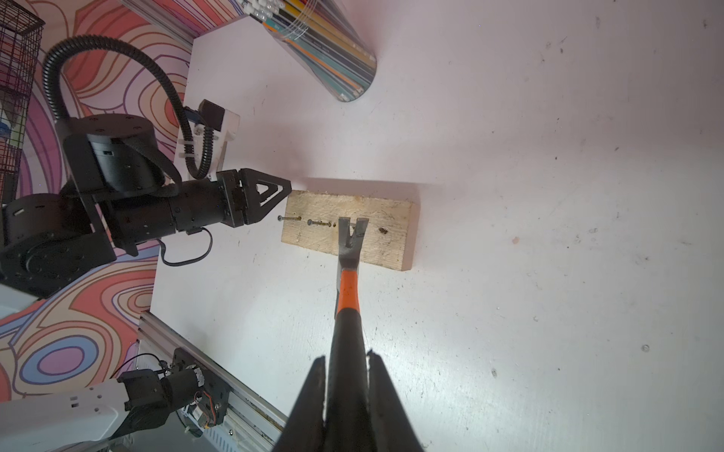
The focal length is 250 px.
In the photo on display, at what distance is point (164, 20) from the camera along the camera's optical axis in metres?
0.649

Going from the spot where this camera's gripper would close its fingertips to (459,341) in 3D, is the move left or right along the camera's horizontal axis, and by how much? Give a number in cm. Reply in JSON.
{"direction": "right", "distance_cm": 12.8}

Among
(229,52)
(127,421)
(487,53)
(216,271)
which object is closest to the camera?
(487,53)

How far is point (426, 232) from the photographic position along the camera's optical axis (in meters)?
0.327

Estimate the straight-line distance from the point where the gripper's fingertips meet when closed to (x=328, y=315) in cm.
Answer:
31.0

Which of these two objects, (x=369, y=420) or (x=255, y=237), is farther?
(x=255, y=237)

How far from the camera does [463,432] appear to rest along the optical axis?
0.286 m

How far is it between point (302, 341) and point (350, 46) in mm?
412

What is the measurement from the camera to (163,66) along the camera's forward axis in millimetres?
667

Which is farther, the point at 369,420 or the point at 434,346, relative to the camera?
the point at 434,346

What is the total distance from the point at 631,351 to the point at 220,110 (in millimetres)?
498

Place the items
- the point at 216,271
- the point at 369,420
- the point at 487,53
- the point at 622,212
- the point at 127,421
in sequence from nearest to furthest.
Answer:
the point at 369,420
the point at 622,212
the point at 487,53
the point at 127,421
the point at 216,271

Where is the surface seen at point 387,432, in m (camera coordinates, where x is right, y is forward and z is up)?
(0.009, 0.060, -0.046)

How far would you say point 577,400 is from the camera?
24.1 cm

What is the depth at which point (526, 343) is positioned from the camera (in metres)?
0.265

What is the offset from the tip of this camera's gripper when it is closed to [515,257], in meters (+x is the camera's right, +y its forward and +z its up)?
(0.181, 0.181, 0.018)

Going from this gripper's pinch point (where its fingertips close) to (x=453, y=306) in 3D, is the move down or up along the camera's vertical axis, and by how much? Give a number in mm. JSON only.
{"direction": "down", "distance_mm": 39}

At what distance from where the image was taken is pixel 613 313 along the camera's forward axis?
23.4cm

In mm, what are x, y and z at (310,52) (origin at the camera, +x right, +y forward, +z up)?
(-49, 317, 202)

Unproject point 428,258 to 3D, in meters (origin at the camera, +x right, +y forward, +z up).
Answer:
(0.101, 0.323, -0.038)

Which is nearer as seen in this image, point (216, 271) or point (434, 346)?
point (434, 346)

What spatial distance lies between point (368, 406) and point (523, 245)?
274 mm

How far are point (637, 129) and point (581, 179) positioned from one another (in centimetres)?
5.7

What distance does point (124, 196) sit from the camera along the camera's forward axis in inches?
10.26

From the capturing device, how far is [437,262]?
317 millimetres

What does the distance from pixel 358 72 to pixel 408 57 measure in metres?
0.074

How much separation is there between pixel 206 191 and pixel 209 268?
0.308 metres
